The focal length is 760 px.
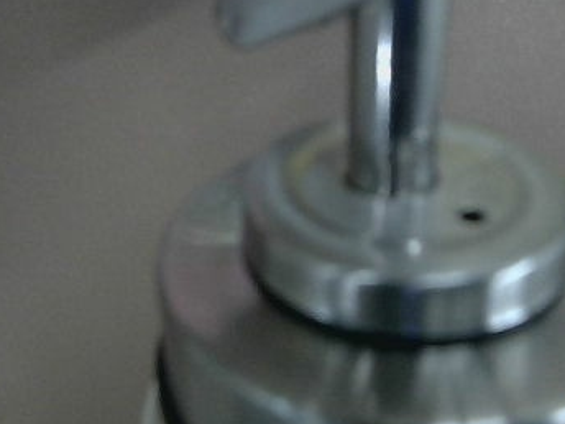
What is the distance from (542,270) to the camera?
129 mm

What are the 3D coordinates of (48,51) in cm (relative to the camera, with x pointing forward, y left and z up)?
(25.8, 8.0, 5.5)

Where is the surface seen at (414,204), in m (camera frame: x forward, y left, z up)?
(0.136, -0.024, 0.001)

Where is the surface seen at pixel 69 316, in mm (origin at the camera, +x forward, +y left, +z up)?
(290, 80, -39)

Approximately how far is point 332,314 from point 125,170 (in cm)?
16.9

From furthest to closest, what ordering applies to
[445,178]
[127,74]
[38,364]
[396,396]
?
[38,364] > [127,74] > [445,178] > [396,396]

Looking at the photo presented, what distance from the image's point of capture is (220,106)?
0.284 m

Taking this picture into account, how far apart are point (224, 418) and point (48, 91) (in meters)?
0.170

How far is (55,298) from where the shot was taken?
286 mm

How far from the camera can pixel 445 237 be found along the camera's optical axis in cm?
13.0

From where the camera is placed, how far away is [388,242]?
0.129m

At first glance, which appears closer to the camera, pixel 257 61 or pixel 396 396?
pixel 396 396

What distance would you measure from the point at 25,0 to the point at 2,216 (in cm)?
7.6

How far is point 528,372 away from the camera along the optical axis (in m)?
0.125

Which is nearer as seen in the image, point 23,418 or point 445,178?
point 445,178

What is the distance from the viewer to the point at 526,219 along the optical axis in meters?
0.135

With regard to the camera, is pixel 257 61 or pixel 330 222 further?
pixel 257 61

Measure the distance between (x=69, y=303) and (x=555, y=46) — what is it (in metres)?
0.227

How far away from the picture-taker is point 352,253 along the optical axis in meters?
0.127

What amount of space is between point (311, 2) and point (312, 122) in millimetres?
183

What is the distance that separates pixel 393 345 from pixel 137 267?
183mm

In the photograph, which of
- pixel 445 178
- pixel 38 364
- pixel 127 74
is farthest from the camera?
pixel 38 364

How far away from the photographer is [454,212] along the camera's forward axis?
135mm
